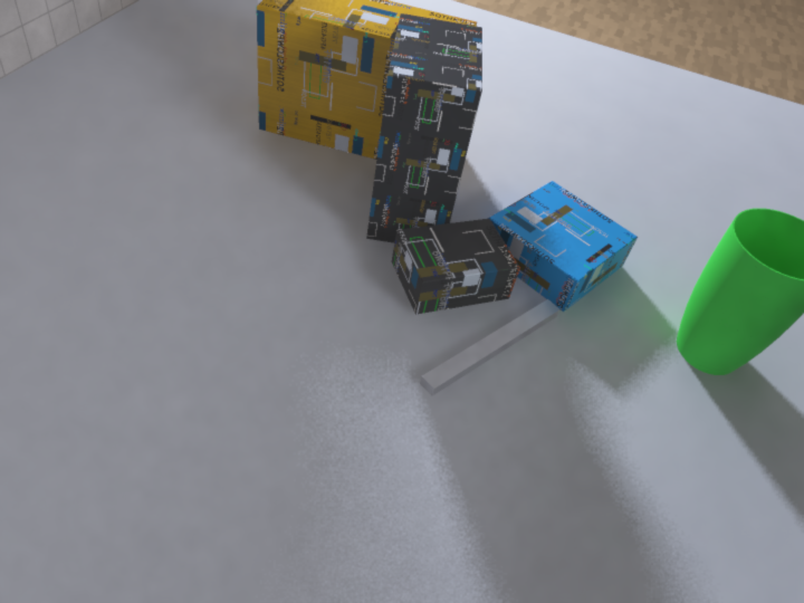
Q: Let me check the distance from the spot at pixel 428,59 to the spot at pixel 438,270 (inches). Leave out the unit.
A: 6.8
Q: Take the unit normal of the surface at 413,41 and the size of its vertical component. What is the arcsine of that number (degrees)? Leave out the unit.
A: 90
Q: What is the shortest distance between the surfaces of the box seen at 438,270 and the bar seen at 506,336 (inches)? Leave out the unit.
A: 1.0
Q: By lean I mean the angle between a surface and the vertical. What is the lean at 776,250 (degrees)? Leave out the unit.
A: 1
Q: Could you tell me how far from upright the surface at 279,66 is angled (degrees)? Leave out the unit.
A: 0
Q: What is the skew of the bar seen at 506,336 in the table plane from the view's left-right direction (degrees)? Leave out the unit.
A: 40
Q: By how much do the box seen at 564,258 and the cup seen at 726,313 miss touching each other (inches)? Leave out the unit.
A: 2.9
